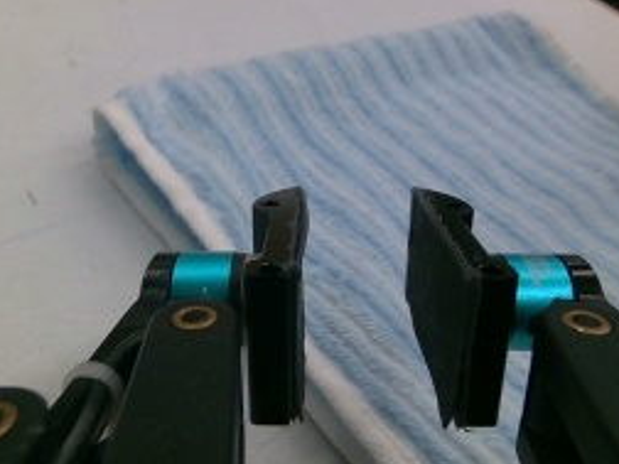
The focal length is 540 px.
the point at (217, 47) distance from viewpoint: 23.6 cm
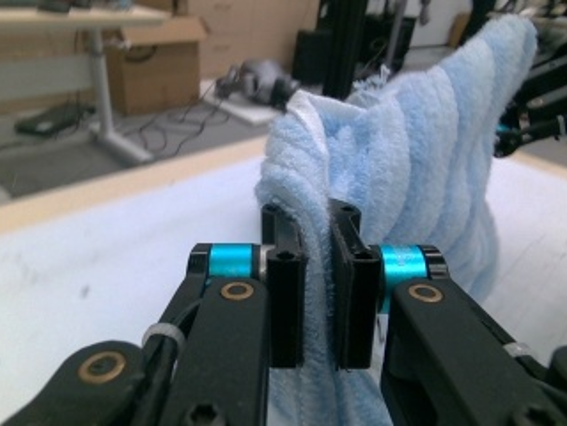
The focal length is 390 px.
the point at (527, 286) distance from viewpoint: 29.5 cm
